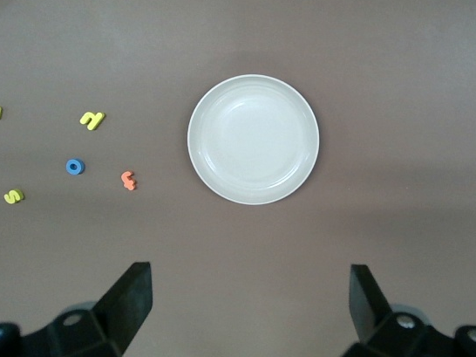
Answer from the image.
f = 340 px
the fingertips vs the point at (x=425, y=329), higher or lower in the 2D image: higher
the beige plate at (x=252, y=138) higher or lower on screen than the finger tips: higher
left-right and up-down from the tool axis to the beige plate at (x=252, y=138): left by 2.3 centimeters, up by 3.3 centimeters
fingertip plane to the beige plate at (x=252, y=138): 37.1 centimeters
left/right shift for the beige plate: left by 2.3 centimeters
